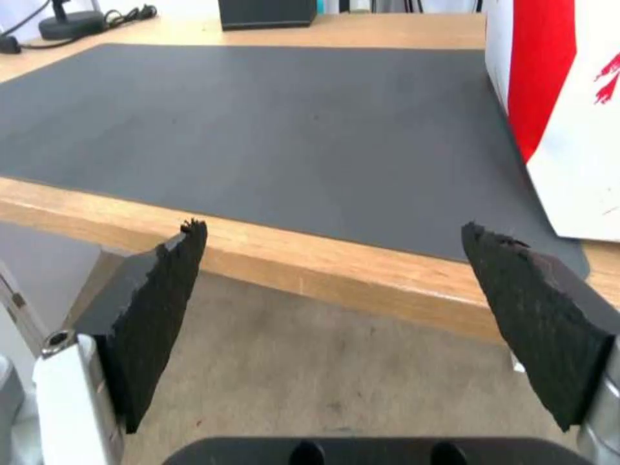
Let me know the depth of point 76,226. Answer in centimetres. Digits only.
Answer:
25.9
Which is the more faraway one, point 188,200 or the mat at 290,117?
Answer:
mat at 290,117
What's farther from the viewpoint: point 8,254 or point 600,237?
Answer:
point 8,254
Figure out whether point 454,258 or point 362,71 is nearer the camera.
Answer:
point 454,258
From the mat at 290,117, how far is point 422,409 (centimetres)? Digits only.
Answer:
87.8
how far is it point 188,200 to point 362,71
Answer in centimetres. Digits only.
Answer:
27.3
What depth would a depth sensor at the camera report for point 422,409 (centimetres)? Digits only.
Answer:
96.6
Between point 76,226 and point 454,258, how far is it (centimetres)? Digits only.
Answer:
29.1
